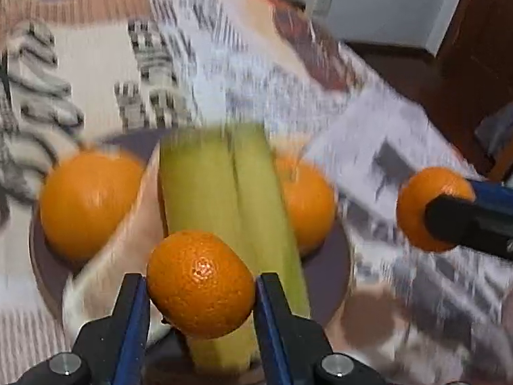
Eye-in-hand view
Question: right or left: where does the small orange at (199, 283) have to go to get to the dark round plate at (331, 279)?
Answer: Right.

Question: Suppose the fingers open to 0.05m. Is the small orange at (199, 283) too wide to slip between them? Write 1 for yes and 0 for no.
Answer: 0

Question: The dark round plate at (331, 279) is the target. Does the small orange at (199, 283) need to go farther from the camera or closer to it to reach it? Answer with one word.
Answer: Farther.

